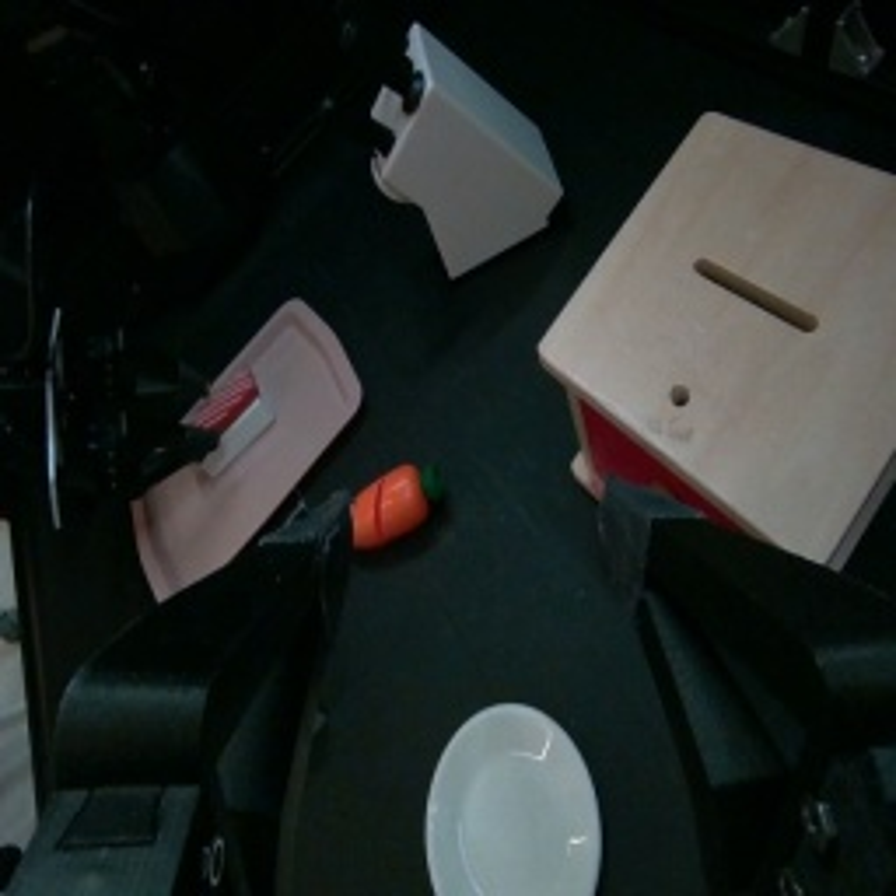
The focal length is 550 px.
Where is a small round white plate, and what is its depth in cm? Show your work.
Pixel: (519, 806)
Opposite edges: (428, 799), (596, 799)
Apparent size = 596 − 428 = 168 px
Actual size ≈ 9.5 cm
Distance = focal length × actual size / apparent size = 550 × 9.5 / 168 = 31.1 cm
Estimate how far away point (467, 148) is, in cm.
40.1
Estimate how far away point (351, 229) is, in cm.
56.1
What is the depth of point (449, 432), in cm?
42.1
